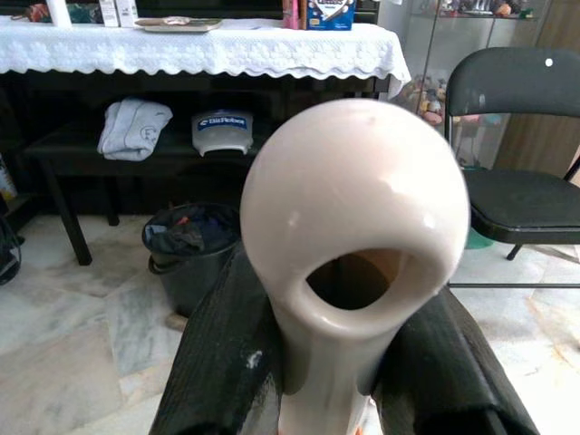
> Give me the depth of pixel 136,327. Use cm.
104.3 cm
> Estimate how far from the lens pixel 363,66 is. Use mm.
1041 mm
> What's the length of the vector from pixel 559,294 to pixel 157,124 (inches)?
54.3 in
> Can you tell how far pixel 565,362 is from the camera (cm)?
99.4 cm
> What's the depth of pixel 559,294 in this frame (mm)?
1210 mm
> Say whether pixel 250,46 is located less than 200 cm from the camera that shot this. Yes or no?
Yes
